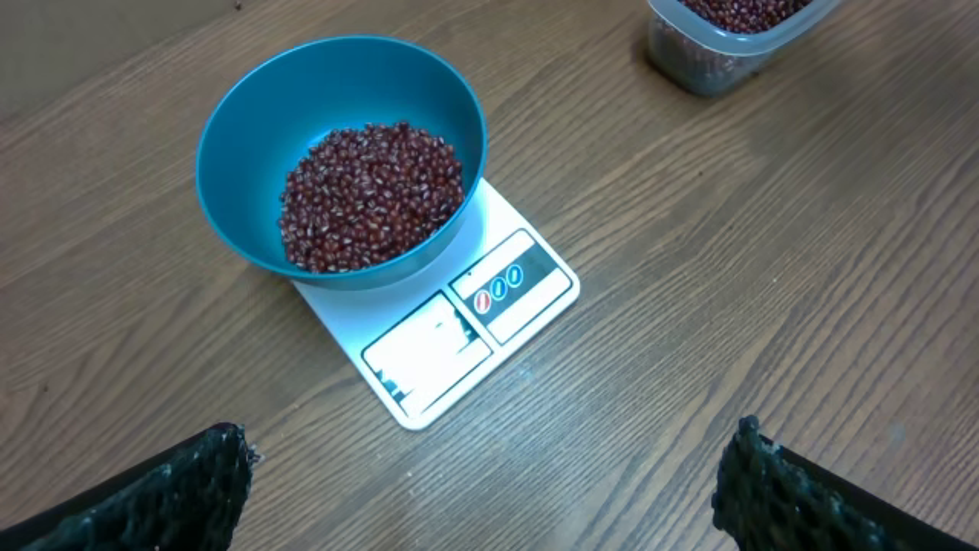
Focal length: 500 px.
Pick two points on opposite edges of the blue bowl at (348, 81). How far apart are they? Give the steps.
Physical size ≈ 16.3 cm
Opposite edges: (207, 125), (473, 191)
Size in pixels = √((473 − 207)² + (191 − 125)²) = 274 px
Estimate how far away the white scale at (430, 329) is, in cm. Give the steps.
Physical size ≈ 15.2 cm
Opposite edges: (352, 362), (532, 227)
Size in pixels = √((532 − 352)² + (362 − 227)²) = 225 px
Depth = focal length × physical size ÷ size in pixels = 500 × 15.2 ÷ 225 = 33.8 cm
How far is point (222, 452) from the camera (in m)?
0.09
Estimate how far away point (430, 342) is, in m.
0.33
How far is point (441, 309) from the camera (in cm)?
33.2
